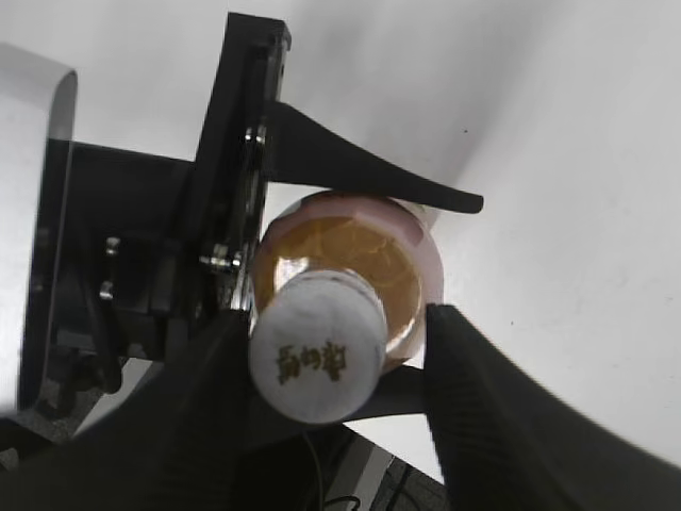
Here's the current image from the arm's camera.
Straight-line range from the fingertips to the white cap: 0.6 in.
The Euclidean distance from the gripper fingertips to the bottle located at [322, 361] is 0.5 in.
